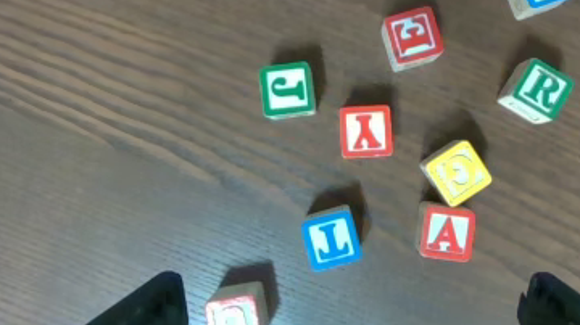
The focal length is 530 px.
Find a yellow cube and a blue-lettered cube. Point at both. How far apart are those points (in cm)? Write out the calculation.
Yellow cube: at (455, 171), depth ≈ 31.1 cm
Blue-lettered cube: at (331, 229), depth ≈ 30.9 cm
Difference in the image plane ≈ 8.1 cm
Depth difference = 31.1 - 30.9 = 0.2 cm
Total distance = sqrt(difference in the image plane^2 + depth difference^2) = sqrt(8.1^2 + 0.2^2) = 8.1 cm
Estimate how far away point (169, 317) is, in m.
0.09
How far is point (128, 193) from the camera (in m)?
0.34
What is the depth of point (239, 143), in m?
0.34
